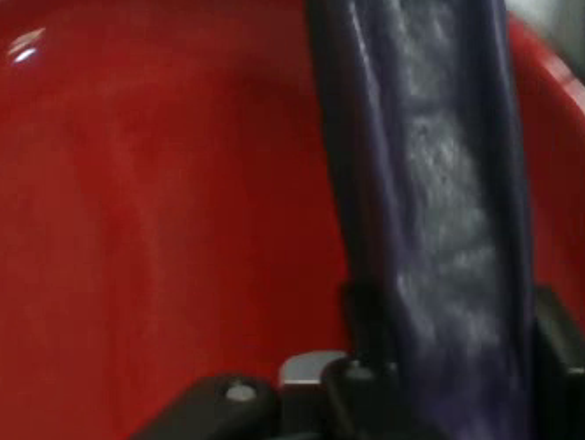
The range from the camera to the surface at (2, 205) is 29.4 cm.
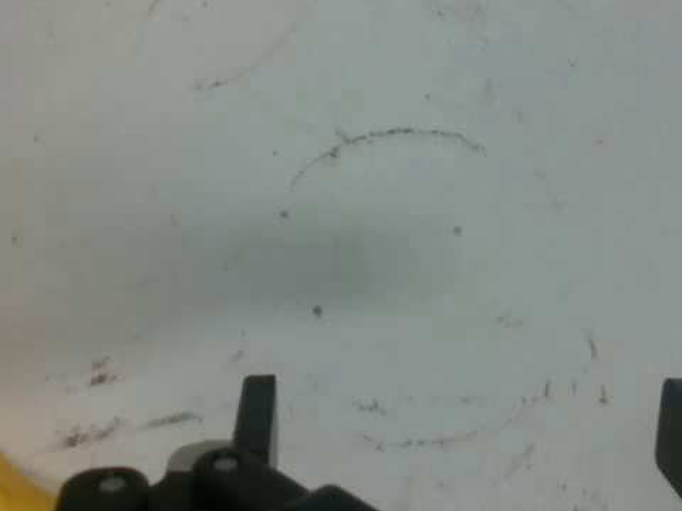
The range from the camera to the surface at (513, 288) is 30.3 cm.
